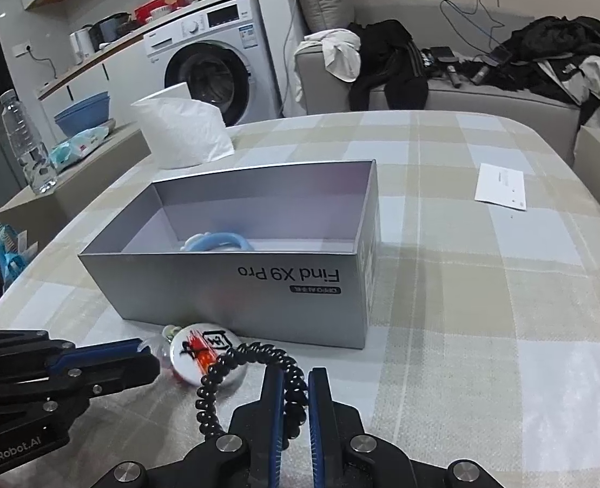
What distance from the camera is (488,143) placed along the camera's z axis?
364mm

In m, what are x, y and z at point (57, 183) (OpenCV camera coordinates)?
(-0.434, -0.125, 0.480)

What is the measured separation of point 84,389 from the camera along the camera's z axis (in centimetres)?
11.6

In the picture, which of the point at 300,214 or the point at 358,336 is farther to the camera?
the point at 300,214

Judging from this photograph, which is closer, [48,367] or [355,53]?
[48,367]

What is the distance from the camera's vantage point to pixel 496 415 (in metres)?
0.12

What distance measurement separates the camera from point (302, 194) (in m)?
0.23

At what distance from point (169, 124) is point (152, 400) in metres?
0.41

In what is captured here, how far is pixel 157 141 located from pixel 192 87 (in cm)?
121.4

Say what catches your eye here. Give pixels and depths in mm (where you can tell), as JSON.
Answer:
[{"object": "black bead bracelet", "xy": [233, 381]}, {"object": "round white badge", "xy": [206, 348], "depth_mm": 165}, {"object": "white paper slip", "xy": [501, 186], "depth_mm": 275}, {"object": "white tissue pack", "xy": [184, 131], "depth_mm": 451}, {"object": "open grey box", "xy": [244, 288], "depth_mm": 160}, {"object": "blue ring", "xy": [217, 241]}]

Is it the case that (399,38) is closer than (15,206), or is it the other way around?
(15,206)

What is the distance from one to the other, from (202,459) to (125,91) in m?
2.01

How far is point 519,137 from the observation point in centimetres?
37.3

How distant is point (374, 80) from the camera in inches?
43.26

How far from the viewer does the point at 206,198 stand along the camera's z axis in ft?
0.83

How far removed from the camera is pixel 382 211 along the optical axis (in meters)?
0.27

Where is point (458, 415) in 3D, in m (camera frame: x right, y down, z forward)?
(0.074, 0.076, 0.125)

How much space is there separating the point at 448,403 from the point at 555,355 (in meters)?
0.07
